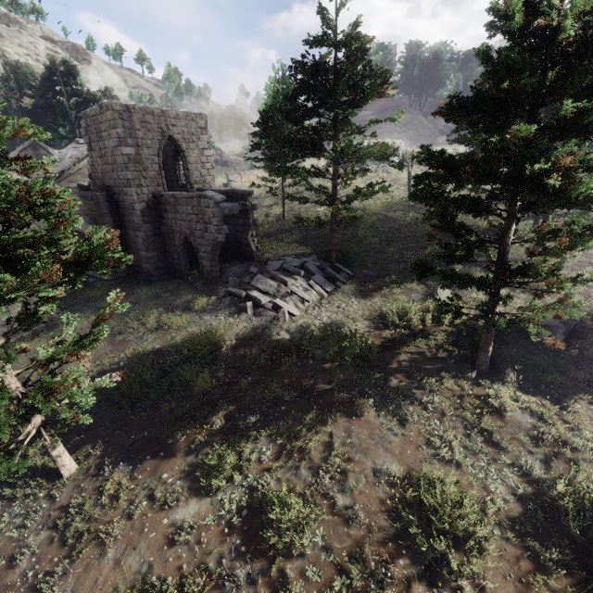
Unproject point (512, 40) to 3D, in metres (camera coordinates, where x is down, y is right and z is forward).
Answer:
(-5.38, 4.54, 6.23)

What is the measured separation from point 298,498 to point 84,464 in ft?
20.4

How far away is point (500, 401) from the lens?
26.3ft

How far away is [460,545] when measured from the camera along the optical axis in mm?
5648

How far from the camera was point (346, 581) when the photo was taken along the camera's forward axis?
5238mm

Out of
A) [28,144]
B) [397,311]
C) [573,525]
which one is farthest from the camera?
[28,144]

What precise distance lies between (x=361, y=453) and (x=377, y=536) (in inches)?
65.5

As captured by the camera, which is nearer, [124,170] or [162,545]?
[162,545]

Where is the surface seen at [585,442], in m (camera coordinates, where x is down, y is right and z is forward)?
(3.48, 6.87, 7.06)

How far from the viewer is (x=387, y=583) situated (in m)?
5.17

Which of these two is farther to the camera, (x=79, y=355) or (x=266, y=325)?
(x=266, y=325)

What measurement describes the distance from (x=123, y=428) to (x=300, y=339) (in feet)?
21.2

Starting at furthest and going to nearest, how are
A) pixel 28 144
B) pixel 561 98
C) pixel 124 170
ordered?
pixel 28 144
pixel 124 170
pixel 561 98

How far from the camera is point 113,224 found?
61.1 ft

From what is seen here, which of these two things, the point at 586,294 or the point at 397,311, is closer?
the point at 397,311

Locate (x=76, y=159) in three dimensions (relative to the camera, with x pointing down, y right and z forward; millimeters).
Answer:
(-10782, -17360, 23391)

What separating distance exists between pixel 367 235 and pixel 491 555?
56.1 ft

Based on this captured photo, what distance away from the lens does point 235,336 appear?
40.8 ft

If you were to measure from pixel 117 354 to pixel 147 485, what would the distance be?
7.27 m

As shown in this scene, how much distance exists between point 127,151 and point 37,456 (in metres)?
14.7

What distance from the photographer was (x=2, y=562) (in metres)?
6.46

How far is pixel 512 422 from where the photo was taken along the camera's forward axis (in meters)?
7.59

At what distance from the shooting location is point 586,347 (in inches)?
402
